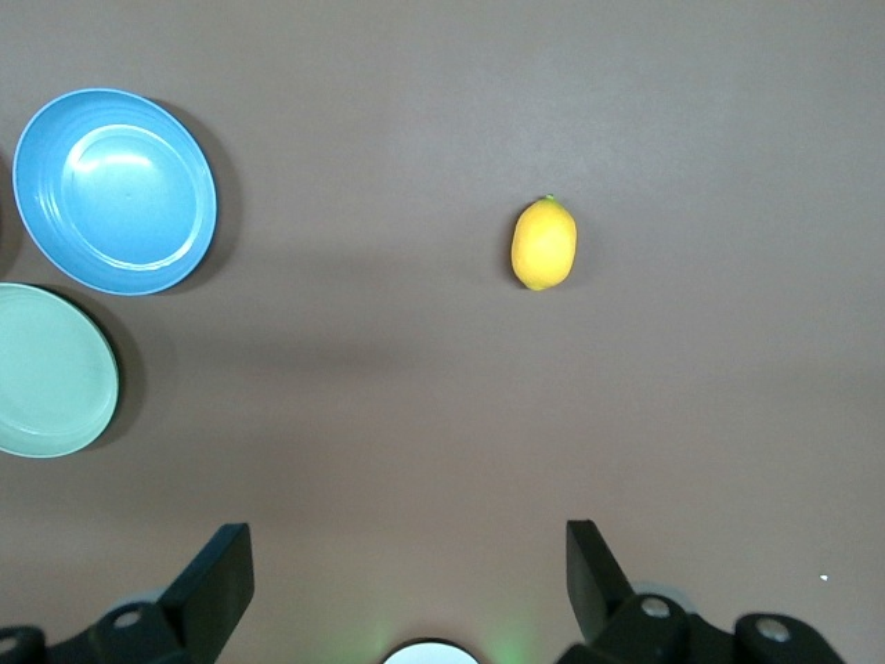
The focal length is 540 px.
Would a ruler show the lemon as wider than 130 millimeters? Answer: nope
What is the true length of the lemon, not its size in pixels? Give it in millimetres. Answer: 86 millimeters
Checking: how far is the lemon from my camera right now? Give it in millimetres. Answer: 498 millimeters
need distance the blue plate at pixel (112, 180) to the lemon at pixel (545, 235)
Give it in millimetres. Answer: 435 millimeters
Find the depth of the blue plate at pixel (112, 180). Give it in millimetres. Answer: 534 millimeters
